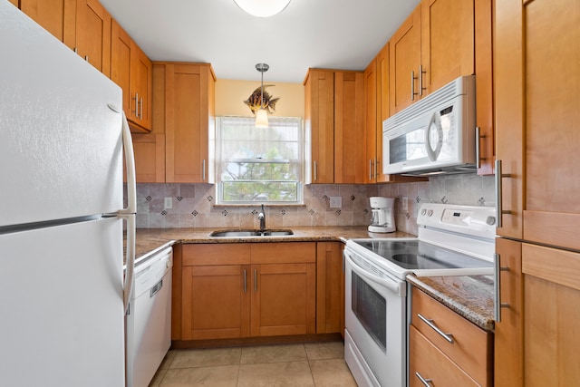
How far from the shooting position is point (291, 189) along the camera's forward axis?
277 cm

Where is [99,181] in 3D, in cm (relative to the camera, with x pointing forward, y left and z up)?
(75, 55, 3)

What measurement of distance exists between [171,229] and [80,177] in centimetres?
195

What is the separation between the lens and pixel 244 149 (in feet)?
8.89

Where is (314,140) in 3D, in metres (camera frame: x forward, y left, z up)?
(2.39, -0.23, 0.48)

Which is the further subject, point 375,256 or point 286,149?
point 286,149

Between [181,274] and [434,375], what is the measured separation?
1727 millimetres

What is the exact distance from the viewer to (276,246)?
2086 millimetres

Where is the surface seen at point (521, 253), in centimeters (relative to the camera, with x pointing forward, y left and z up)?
(62, -55, -14)

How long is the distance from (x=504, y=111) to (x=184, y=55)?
7.52 feet

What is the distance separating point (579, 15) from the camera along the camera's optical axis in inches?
20.1

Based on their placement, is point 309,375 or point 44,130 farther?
point 309,375

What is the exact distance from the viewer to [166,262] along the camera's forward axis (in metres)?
1.82

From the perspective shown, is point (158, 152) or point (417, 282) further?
point (158, 152)

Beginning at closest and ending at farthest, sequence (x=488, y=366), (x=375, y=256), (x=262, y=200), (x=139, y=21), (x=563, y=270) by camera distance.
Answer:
(x=563, y=270) < (x=488, y=366) < (x=375, y=256) < (x=139, y=21) < (x=262, y=200)

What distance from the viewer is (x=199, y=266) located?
2.03 meters

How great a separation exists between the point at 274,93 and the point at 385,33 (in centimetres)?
120

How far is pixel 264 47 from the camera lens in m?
2.04

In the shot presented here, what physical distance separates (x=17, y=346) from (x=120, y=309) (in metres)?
0.39

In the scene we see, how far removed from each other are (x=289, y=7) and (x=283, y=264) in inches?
70.1

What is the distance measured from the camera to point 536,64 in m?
0.59

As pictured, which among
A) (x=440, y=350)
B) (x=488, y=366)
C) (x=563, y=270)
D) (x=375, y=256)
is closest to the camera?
(x=563, y=270)

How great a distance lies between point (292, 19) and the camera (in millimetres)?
1712
